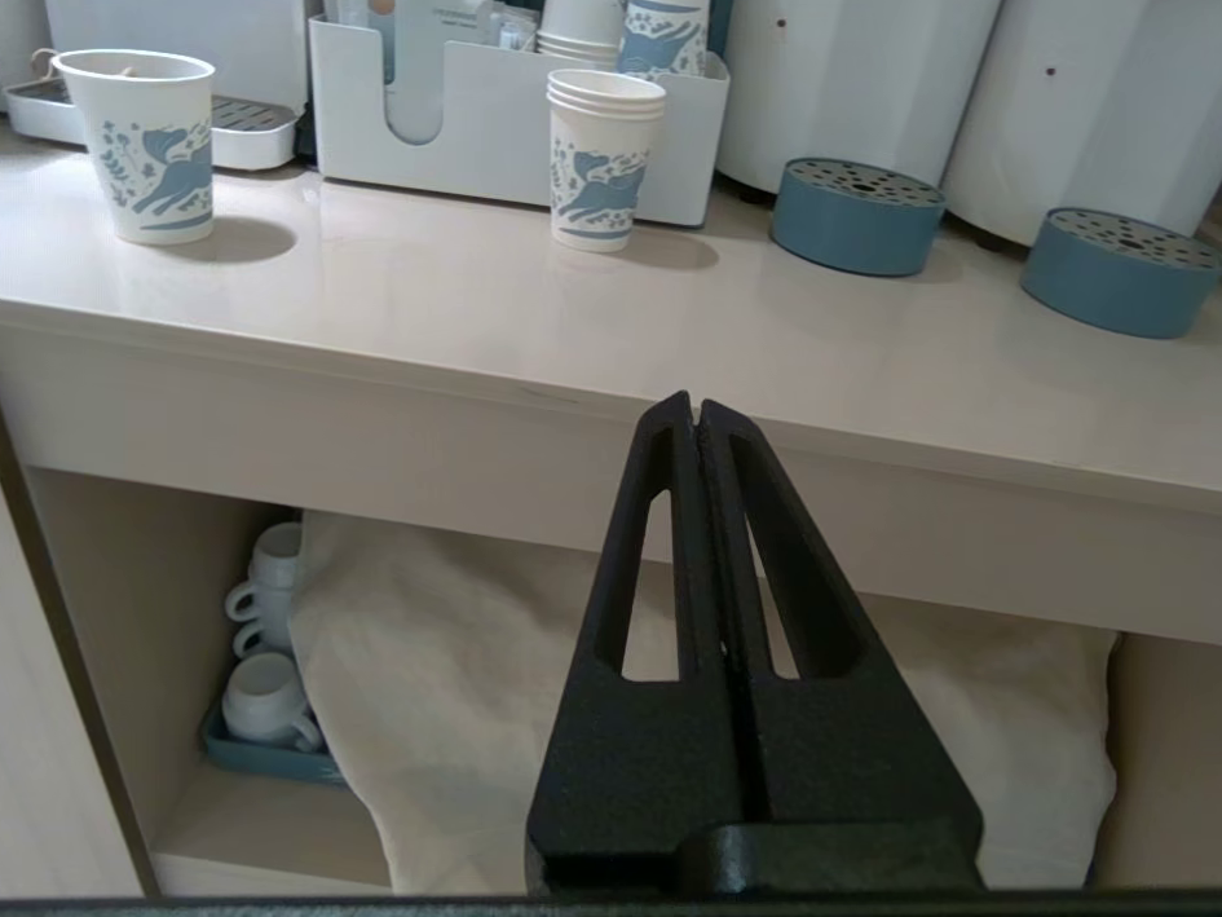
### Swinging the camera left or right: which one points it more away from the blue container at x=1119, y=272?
left

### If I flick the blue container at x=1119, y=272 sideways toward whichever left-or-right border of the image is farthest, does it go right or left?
left

